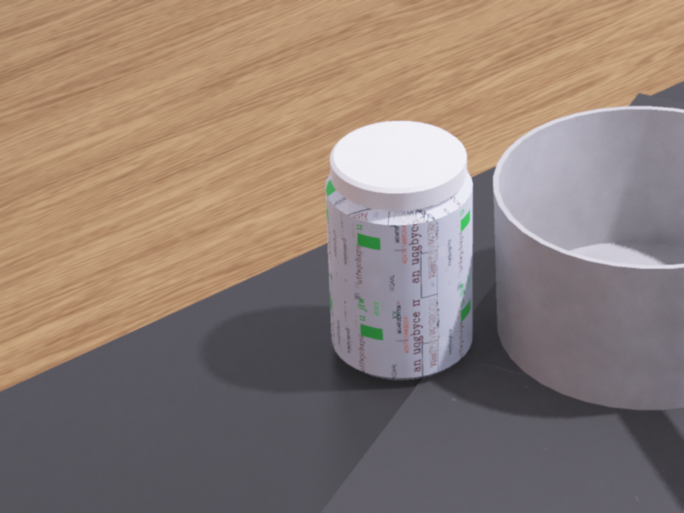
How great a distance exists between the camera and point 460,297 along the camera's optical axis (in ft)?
4.204

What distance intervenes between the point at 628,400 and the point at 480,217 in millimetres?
212

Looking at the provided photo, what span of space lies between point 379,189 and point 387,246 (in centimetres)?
3.4

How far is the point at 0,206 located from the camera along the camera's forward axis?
9.674 feet

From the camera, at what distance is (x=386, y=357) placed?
4.217ft

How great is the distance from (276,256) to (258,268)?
3.4 centimetres

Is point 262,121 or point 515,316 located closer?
point 515,316

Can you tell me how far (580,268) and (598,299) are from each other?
0.020 metres

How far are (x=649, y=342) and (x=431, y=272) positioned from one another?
0.123 meters

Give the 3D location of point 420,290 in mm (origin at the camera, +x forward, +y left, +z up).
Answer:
(1260, -42, -18)

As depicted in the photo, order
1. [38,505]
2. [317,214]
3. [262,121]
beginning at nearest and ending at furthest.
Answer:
[38,505], [317,214], [262,121]

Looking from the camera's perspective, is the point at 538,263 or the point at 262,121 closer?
the point at 538,263

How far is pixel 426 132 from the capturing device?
127.6cm

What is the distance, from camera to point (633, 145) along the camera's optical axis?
1367 millimetres

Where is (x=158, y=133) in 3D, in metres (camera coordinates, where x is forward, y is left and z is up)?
(3.087, 0.244, 0.163)

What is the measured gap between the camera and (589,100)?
10.250ft

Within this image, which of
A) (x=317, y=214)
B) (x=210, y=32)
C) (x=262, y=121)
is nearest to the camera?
(x=317, y=214)

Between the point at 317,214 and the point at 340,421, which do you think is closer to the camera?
the point at 340,421

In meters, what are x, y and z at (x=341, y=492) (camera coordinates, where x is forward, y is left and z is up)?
(1.219, 0.000, -0.124)

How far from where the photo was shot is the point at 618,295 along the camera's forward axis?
1229 millimetres

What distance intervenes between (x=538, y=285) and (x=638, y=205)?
156 mm

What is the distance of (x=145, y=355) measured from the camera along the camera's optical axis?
4.362 ft

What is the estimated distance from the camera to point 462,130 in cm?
306.9
